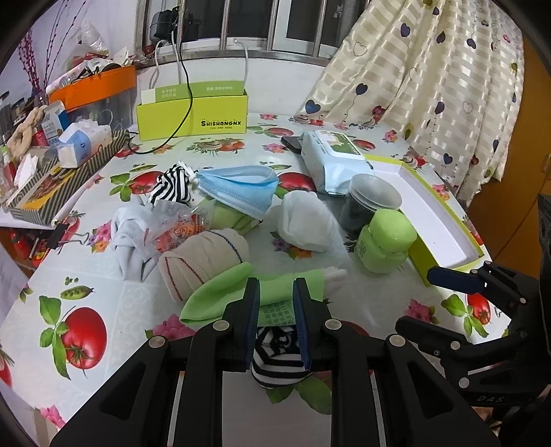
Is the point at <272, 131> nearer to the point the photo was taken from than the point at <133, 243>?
No
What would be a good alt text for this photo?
A black robot gripper reaches over a table with crumpled cloths, cans and boxes on a tomato-print tablecloth near a window.
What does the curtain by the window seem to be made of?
The curtain seems to be made of fabric.
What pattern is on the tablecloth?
The tablecloth is white with red tomatoes, green leaves and pink flowers printed on it.
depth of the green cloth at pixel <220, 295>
Around 15.3 cm
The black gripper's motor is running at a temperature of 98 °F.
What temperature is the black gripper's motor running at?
98 °F
